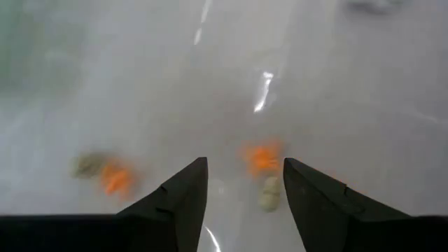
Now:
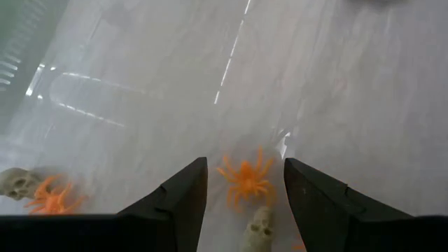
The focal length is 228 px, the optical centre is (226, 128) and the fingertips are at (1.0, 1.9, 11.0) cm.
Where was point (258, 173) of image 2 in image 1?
[270, 154]
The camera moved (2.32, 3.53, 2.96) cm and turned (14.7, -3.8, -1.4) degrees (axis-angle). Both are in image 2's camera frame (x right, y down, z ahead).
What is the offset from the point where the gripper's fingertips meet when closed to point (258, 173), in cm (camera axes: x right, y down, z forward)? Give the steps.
Same point in image 1: (270, 154)
Lens distortion: small
With the camera's turn undone = (270, 154) rotated by (-14.7, 3.8, 1.4) degrees = (288, 219)
Shift in y = 219 - 173 = 46 px
Pixels from centre = 219 - 128 = 91 px
Depth = (focal length · move down - pixels from centre · move ahead) / shift = (228 · 3.53 - 91 · 2.96) / 46 = (804.84 - 269.36) / 46 = 535.48 / 46 = 11.6 cm
Right of the camera = (x - centre x) · depth / focal length = (258 - 226) · 11.6 / 228 = 1.6 cm
Down from the camera = (y - centre y) · depth / focal length = (173 - 128) · 11.6 / 228 = 2.3 cm
From the fingertips = (right, down, depth) - fingertips = (1.6, 2.3, 11.6) - (1.0, 1.9, 11.0) = (0.6, 0.4, 0.6) cm
Between the fingers? maybe
